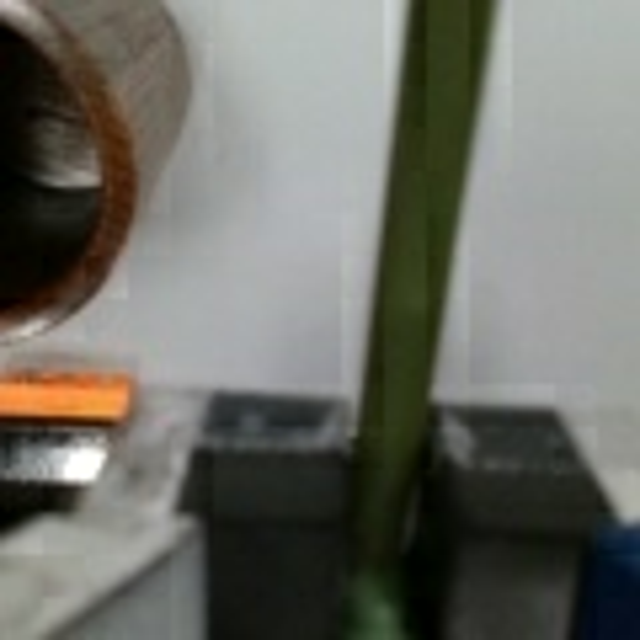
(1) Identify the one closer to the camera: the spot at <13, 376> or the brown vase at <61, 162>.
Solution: The brown vase at <61, 162>.
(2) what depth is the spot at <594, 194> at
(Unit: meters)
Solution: 0.354 m.
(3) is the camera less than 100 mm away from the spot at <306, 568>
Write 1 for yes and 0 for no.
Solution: 1
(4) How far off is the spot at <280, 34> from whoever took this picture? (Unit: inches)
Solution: 12.5 in.
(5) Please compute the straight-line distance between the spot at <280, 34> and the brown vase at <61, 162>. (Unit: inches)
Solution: 3.9 in.
